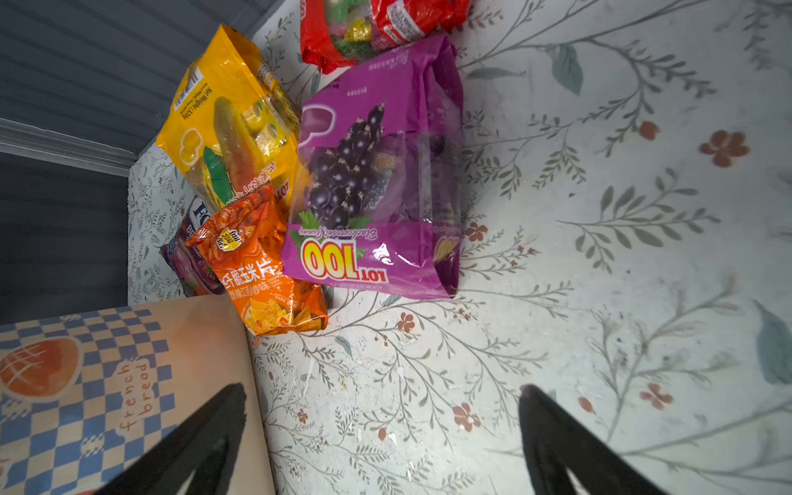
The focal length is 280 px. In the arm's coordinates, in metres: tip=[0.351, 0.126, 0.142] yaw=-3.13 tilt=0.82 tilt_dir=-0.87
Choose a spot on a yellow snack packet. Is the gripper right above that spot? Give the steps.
Yellow snack packet: pixel (229, 133)
Going straight down, the gripper lands at: (478, 336)
Offset right in the image ≈ -0.211 m
Offset up in the image ≈ 0.174 m
Image right, in the arm's axes = (cos(yaw), sin(yaw)) = (cos(-3.13), sin(-3.13)) = (-1.000, -0.012)
Image up, in the arm's axes = (-sin(yaw), cos(yaw)) = (0.012, -1.000)
Move = offset right × image right + offset up × image up = -0.211 × (-1.000, -0.012) + 0.174 × (0.012, -1.000) = (0.213, -0.171) m
New position = tip + move = (0.351, 0.126) + (0.213, -0.171) = (0.564, -0.045) m
Length of the move = √(0.213² + (-0.171)²) = 0.273 m
Lined up (within 0.02 m)? 0.273 ≥ 0.02, so no
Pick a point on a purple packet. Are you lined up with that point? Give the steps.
Purple packet: pixel (375, 229)
Going straight down, the gripper lands at: (478, 336)
Offset right in the image ≈ -0.039 m
Offset up in the image ≈ 0.066 m
Image right, in the arm's axes = (cos(yaw), sin(yaw)) = (cos(-3.13), sin(-3.13)) = (-1.000, -0.012)
Image up, in the arm's axes = (-sin(yaw), cos(yaw)) = (0.012, -1.000)
Move = offset right × image right + offset up × image up = -0.039 × (-1.000, -0.012) + 0.066 × (0.012, -1.000) = (0.040, -0.066) m
New position = tip + move = (0.351, 0.126) + (0.040, -0.066) = (0.391, 0.060) m
Length of the move = √(0.040² + (-0.066)²) = 0.077 m
Lined up (within 0.02 m)? 0.077 ≥ 0.02, so no
